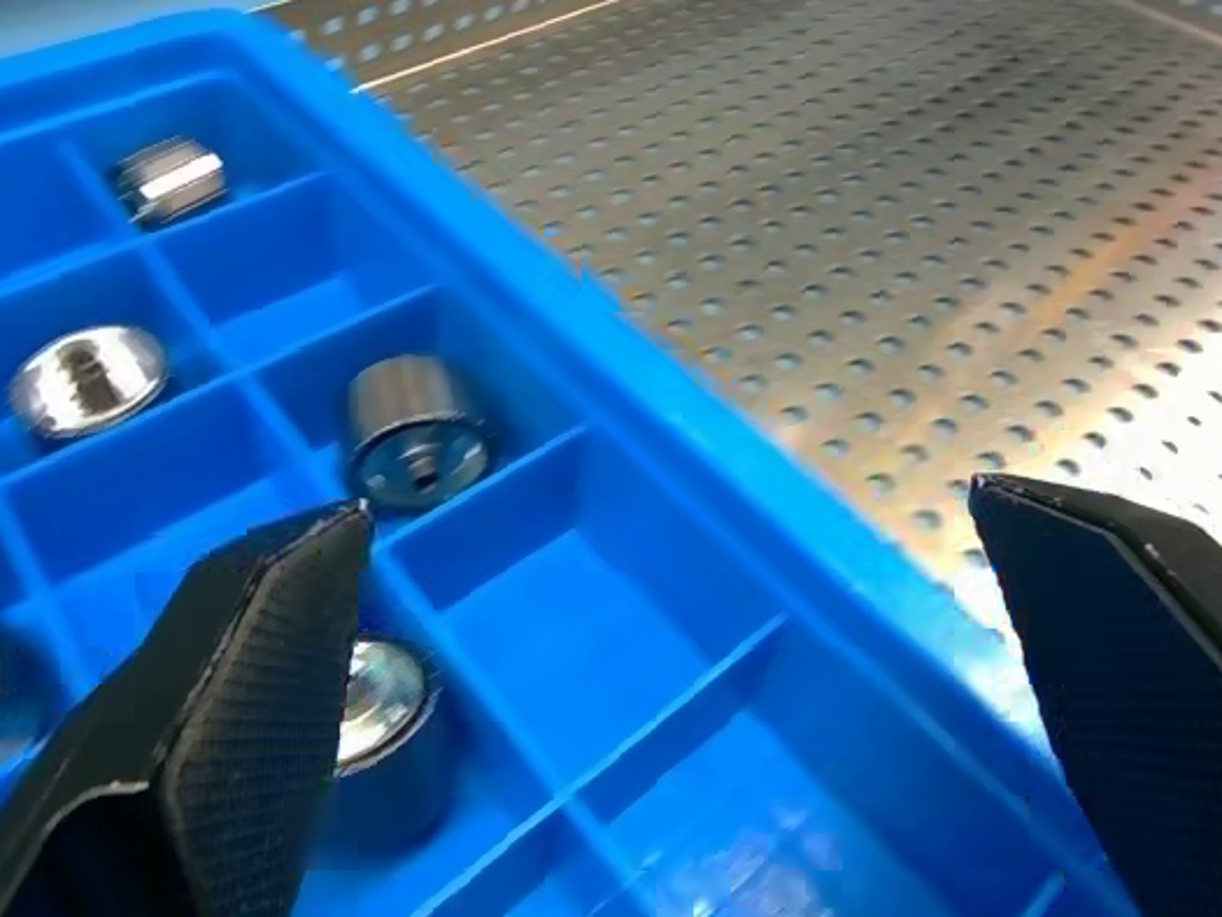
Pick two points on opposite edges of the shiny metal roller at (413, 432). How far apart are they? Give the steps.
Actual span ≈ 2.9 cm
Edge pixels: (353, 431), (490, 435)
Span in the image = √((490 − 353)² + (435 − 431)²) = 137 px
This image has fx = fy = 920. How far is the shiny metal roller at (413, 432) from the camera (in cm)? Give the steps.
Depth = focal length × actual span / span in the image = 920 × 2.9 / 137 = 19.5 cm
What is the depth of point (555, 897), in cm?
15.9
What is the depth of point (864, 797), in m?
0.166
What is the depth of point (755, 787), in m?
0.175
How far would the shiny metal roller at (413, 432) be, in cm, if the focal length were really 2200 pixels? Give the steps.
Depth = focal length × actual span / span in the image = 2200 × 2.9 / 137 = 46.6 cm
